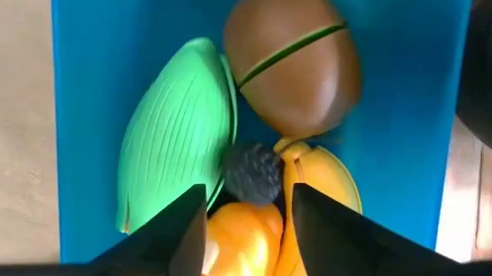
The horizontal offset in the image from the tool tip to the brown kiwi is 0.6 inches to the right.
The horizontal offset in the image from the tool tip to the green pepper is 1.1 inches to the left.
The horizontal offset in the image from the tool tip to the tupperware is 3.5 inches to the left.
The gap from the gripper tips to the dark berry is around 1.0 inches.
